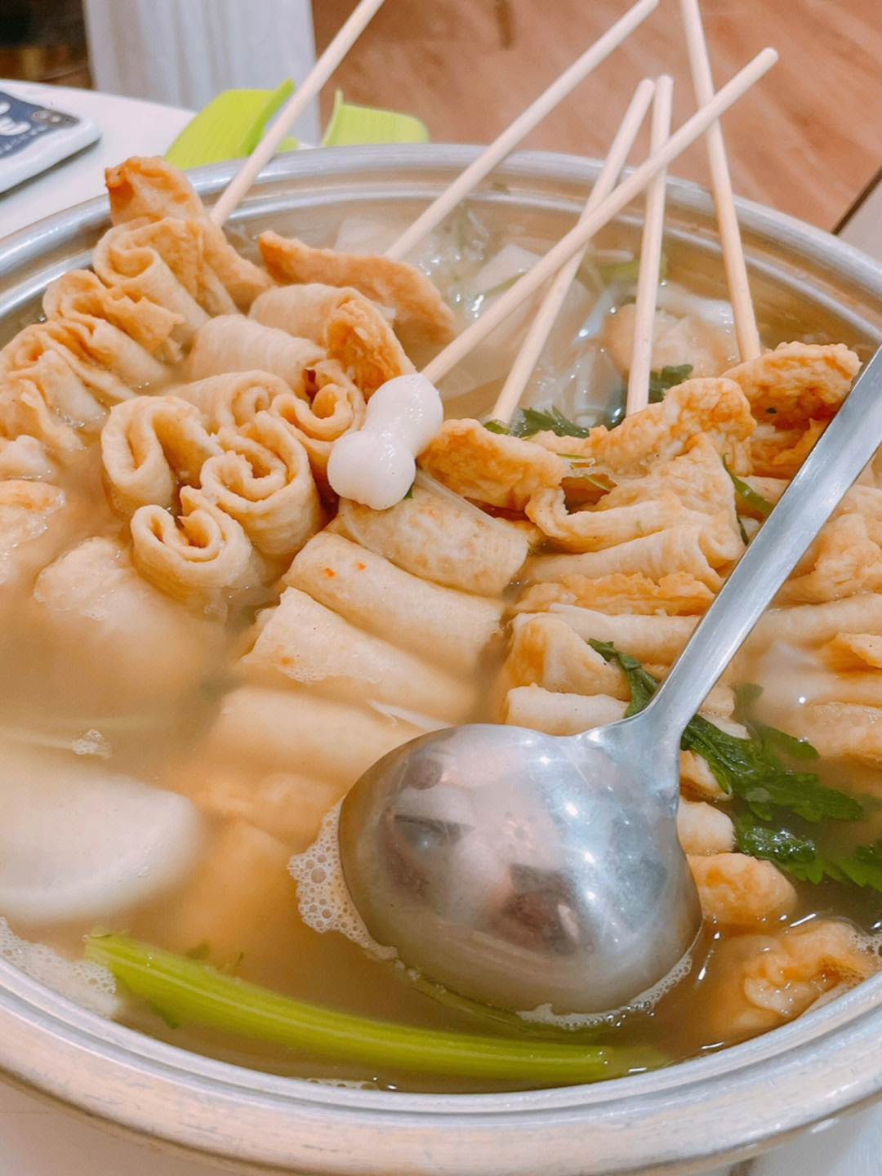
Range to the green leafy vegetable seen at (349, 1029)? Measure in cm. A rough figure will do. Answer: Approx. 28 cm.
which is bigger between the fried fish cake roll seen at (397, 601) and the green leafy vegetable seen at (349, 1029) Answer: The green leafy vegetable.
